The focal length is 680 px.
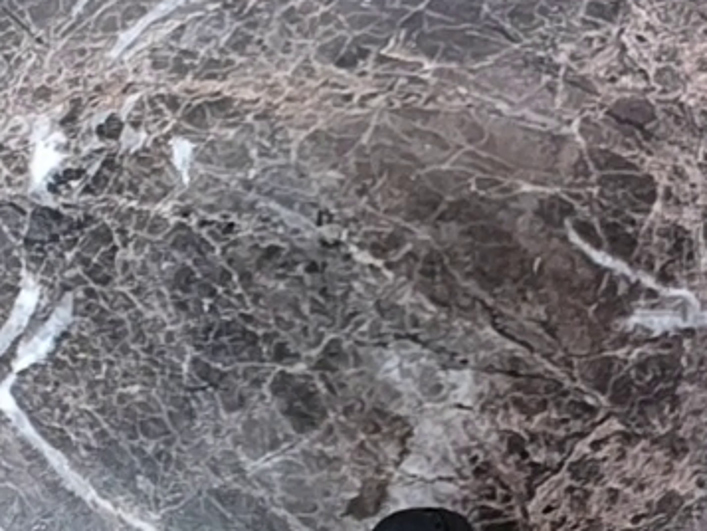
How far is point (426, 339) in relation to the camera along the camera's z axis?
11.1 cm

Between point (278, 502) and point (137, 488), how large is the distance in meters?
0.027

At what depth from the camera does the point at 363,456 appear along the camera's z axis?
0.361 feet

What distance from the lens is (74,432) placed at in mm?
118

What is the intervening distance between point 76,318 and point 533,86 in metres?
0.093

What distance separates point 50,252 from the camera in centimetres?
12.3

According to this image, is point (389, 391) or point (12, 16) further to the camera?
point (12, 16)

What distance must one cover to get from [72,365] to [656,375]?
10.4 cm

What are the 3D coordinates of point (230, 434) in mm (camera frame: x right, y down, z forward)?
(-21, 29, 114)

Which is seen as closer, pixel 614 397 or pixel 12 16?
pixel 614 397

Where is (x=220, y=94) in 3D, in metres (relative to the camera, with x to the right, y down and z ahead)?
(-0.025, -0.031, 0.121)

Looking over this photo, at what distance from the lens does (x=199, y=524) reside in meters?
0.113

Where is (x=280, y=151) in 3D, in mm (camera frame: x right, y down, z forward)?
(-13, -20, 118)

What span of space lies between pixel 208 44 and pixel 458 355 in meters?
0.073

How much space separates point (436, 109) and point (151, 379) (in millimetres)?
69

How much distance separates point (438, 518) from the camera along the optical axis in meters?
0.100

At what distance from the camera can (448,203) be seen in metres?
0.113

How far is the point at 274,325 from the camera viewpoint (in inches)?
4.51

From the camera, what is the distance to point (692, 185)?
10.7 cm

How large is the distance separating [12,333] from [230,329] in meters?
0.046
